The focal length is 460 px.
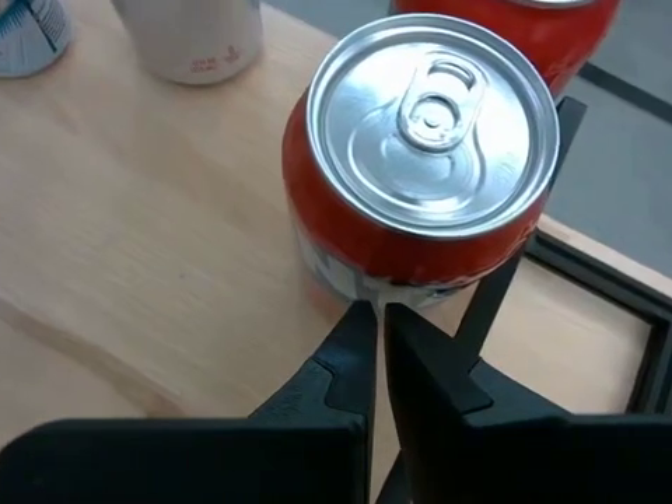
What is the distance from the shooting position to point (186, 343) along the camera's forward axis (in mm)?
198

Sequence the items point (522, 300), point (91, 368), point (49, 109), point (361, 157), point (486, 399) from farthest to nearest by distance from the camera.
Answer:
point (522, 300) → point (91, 368) → point (49, 109) → point (361, 157) → point (486, 399)

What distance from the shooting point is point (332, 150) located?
0.095 m

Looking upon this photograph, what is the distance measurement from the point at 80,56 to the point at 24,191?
0.254ft

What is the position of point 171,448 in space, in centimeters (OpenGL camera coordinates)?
(-1.2, -1.5, -3.4)

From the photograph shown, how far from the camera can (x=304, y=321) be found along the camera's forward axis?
20.3cm

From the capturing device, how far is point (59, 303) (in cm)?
20.1

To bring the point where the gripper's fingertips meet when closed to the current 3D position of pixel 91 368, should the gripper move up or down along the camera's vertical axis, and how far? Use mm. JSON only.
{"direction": "down", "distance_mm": 67}

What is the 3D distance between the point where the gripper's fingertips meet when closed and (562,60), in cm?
8.6

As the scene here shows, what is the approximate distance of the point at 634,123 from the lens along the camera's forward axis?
1397 millimetres

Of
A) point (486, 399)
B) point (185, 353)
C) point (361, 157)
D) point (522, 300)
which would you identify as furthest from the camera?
point (522, 300)

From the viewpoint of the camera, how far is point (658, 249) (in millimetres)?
1280

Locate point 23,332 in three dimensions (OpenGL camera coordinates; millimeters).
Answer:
(-230, -59, -337)

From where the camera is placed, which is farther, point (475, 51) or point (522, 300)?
point (522, 300)

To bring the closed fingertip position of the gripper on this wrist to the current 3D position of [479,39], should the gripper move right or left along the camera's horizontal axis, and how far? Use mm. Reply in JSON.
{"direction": "right", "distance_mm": 19}

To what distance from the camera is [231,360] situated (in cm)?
19.7

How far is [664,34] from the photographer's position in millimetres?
1505

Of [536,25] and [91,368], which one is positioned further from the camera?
[91,368]

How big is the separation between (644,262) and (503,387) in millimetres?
1475

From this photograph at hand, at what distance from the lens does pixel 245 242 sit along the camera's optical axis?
0.212 metres

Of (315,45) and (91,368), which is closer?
(315,45)

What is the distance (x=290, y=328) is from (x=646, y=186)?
1501mm

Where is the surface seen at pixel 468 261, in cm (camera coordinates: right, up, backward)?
(2.9, -0.2, -9.8)

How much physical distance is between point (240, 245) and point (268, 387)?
2.54 inches

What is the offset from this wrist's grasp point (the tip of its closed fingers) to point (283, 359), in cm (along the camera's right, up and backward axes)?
(-3.6, -2.9, -8.9)

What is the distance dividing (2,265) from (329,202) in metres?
0.184

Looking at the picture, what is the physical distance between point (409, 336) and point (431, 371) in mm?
14
